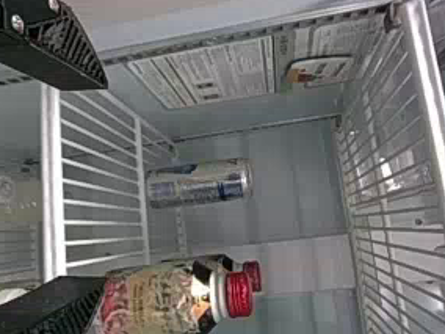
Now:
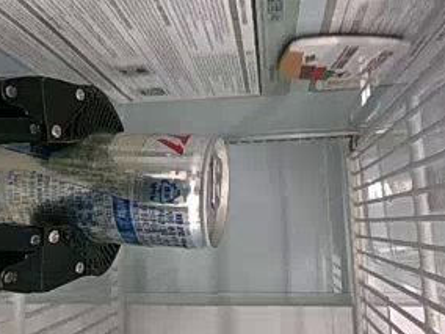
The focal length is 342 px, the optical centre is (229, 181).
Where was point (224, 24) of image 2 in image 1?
[258, 58]
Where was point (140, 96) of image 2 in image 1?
[203, 99]
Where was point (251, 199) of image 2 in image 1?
[271, 168]
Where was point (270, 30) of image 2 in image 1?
[281, 59]
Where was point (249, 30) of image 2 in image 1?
[270, 60]
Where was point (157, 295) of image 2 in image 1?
[210, 242]
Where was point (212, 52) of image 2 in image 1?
[250, 73]
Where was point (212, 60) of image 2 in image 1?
[249, 77]
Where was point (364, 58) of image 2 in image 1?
[331, 68]
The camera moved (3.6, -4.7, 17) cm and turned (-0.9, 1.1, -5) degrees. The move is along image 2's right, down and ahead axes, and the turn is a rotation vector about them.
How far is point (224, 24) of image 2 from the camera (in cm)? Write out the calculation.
In image 1: (258, 58)
Lens distortion: small
With the camera's turn undone = (258, 58) rotated by (0.9, -1.1, 5) degrees = (262, 55)
Parallax in x = 262 - 224 = 38 px
Pixels from centre = 262 - 229 = 33 px
Depth = (focal length * move right - pixels from centre * move ahead) / parallax = (342 * 3.6 - 33 * 17) / 38 = (1231.2 - 561) / 38 = 670.2 / 38 = 17.6 cm
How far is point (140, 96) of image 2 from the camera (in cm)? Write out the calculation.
In image 1: (203, 99)
Lens distortion: small
With the camera's turn undone = (203, 99) rotated by (0.9, -1.1, 5) degrees = (204, 91)
Parallax in x = 204 - 140 = 64 px
Pixels from centre = 204 - 229 = -25 px
Depth = (focal length * move right - pixels from centre * move ahead) / parallax = (342 * 3.6 - (-25) * 17) / 64 = (1231.2 - (-425)) / 64 = 1656.2 / 64 = 25.9 cm
